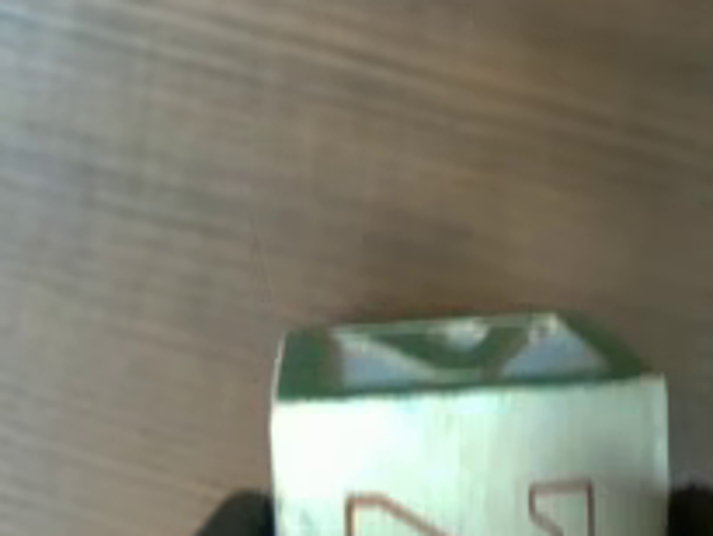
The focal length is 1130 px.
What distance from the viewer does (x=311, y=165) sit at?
12.2cm

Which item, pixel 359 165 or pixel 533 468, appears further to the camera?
pixel 359 165

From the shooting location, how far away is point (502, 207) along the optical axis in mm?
124

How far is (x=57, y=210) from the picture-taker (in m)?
0.12

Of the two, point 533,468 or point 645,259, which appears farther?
point 645,259

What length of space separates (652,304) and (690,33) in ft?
0.10

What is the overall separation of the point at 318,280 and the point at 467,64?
0.03 meters

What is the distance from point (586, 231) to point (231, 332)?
4.0 cm

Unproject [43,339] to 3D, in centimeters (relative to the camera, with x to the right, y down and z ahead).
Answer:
(-3.3, 0.7, 12.7)

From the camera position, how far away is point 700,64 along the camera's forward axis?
12.0 centimetres

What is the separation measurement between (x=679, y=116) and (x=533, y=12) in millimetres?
20

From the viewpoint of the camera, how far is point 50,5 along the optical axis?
11.9 cm

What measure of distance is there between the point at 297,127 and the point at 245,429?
34mm

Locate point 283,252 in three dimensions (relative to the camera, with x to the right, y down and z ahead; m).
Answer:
(-0.008, -0.002, 0.124)

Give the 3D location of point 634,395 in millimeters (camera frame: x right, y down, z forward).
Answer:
(20, 9, 81)

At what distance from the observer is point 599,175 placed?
0.403 ft

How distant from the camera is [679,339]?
12.7cm

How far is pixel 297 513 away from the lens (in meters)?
0.08

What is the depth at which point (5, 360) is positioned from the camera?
12.7 centimetres
